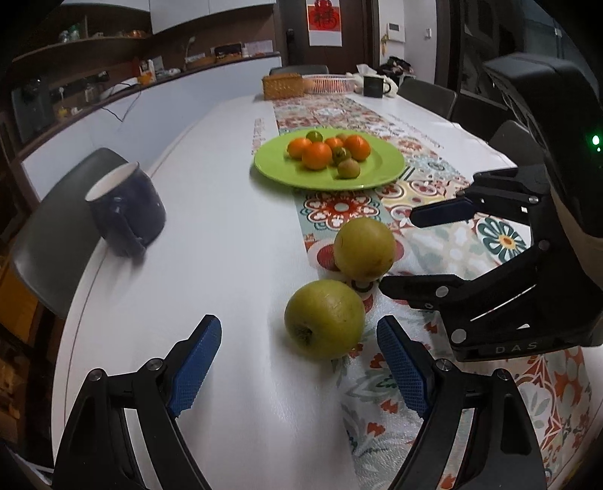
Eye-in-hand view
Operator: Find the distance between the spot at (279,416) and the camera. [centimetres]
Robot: Around 11.9 cm
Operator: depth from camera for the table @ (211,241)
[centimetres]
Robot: Around 22.7 cm
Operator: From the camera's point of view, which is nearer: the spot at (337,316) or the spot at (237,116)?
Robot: The spot at (337,316)
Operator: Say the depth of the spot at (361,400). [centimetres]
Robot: Around 12.2 cm
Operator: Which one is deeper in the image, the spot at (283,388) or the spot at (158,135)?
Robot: The spot at (158,135)
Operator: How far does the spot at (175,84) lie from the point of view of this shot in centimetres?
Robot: Around 126.6 cm
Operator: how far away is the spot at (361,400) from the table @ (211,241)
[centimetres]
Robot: Around 19.7 cm
